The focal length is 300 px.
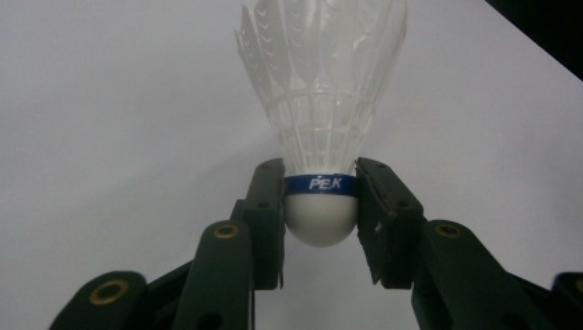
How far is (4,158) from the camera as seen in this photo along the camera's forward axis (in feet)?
0.456

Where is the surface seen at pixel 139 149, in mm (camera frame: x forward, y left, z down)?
(158, 81, -9)

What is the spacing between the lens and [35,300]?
0.393ft

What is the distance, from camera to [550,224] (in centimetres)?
21.7

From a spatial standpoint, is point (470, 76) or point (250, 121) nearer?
point (250, 121)

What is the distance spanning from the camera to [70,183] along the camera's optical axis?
0.142m

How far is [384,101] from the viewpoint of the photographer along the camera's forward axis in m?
0.226

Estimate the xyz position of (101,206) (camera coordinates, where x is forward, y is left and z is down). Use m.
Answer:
(0.141, 0.091, 0.020)

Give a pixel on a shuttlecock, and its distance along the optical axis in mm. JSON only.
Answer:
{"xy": [321, 103], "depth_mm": 84}

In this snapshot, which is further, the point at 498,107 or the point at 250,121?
the point at 498,107

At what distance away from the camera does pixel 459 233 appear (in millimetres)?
69

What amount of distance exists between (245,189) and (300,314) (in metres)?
0.069

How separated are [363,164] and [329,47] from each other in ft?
0.127

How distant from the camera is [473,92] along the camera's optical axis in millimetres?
261

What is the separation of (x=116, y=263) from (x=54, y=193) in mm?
45

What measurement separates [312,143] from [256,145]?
9.5cm

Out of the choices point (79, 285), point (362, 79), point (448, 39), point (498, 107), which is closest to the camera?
point (362, 79)

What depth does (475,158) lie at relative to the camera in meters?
0.226
